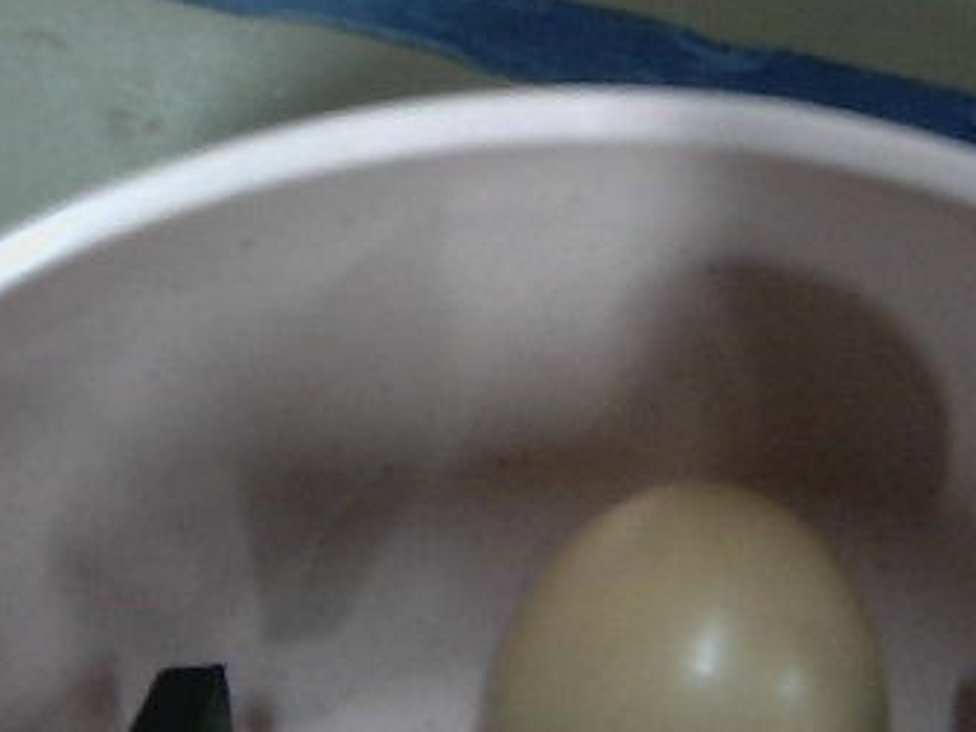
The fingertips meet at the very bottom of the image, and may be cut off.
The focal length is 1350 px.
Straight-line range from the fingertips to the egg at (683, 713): 1.2 inches.
